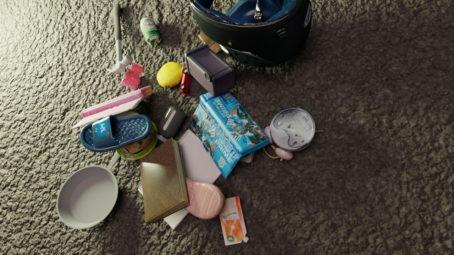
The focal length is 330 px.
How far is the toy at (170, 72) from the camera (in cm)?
106.7
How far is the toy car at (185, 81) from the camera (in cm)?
104.1
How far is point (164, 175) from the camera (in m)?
0.922
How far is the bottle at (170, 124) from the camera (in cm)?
100.4
